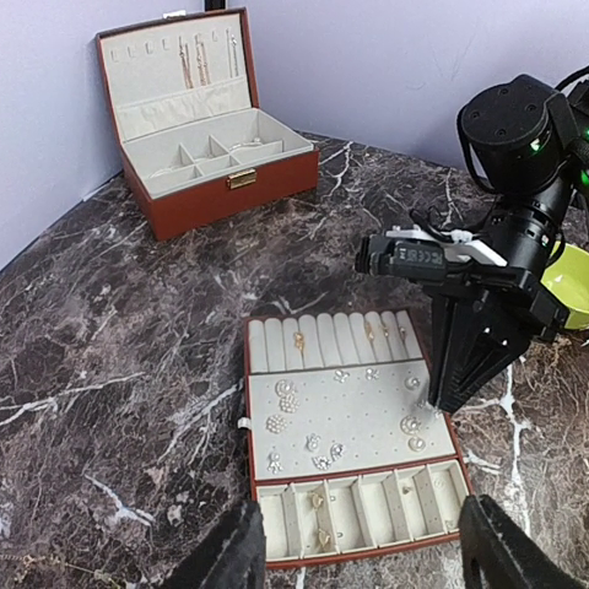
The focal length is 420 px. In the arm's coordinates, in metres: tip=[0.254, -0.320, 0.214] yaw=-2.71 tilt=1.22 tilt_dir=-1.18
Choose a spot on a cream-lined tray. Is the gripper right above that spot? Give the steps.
Cream-lined tray: pixel (357, 466)
Going straight down, the gripper lands: below the picture
Offset right in the picture ≈ 0.016 m
Offset up in the picture ≈ 0.089 m
Picture right, in the arm's axes = (cos(yaw), sin(yaw)) = (cos(-2.71), sin(-2.71)) = (-0.908, -0.418)
Picture up, in the arm's axes = (-sin(yaw), cos(yaw)) = (0.418, -0.908)
Move = offset right · picture right + offset up · picture up = 0.016 · (-0.908, -0.418) + 0.089 · (0.418, -0.908) = (0.023, -0.087) m
New position = tip + move = (0.254, -0.320) + (0.023, -0.087) = (0.277, -0.407) m
Distance to move = √(0.023² + (-0.087)²) = 0.090 m
Lined up (within 0.02 m)? 0.090 ≥ 0.02, so no
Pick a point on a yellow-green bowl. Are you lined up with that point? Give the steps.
Yellow-green bowl: pixel (578, 279)
Going straight down, the gripper lands: below the picture
Offset right in the picture ≈ 0.277 m
Offset up in the picture ≈ 0.308 m
Picture right, in the arm's axes = (cos(yaw), sin(yaw)) = (cos(-2.71), sin(-2.71)) = (-0.908, -0.418)
Picture up, in the arm's axes = (-sin(yaw), cos(yaw)) = (0.418, -0.908)
Move = offset right · picture right + offset up · picture up = 0.277 · (-0.908, -0.418) + 0.308 · (0.418, -0.908) = (-0.123, -0.395) m
New position = tip + move = (0.254, -0.320) + (-0.123, -0.395) = (0.131, -0.715) m
Distance to move = √((-0.123)² + (-0.395)²) = 0.414 m
Lined up (within 0.02 m)? 0.414 ≥ 0.02, so no
